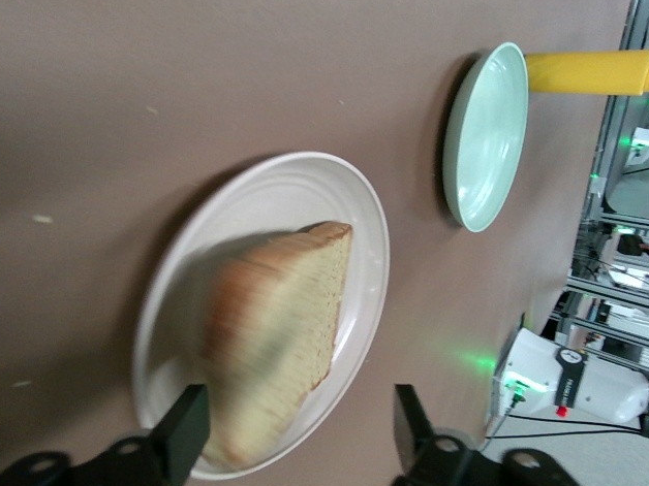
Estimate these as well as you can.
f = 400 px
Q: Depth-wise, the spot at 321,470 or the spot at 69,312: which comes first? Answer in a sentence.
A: Looking at the spot at 321,470 and the spot at 69,312, what sits nearer the lens is the spot at 69,312.
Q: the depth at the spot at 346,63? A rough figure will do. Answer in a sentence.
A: In camera coordinates, the spot at 346,63 has a depth of 262 mm.
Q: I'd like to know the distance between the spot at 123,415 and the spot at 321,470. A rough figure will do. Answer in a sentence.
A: Going straight from the spot at 123,415 to the spot at 321,470 covers 230 mm.
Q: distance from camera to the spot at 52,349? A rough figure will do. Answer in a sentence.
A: The camera sees the spot at 52,349 at a depth of 165 mm.
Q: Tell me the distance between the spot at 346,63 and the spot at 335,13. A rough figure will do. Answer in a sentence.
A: Between the spot at 346,63 and the spot at 335,13, the distance is 30 mm.
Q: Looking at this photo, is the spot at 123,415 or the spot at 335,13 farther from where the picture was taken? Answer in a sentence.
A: Comparing the spot at 123,415 with the spot at 335,13, the object at greater depth is the spot at 335,13.
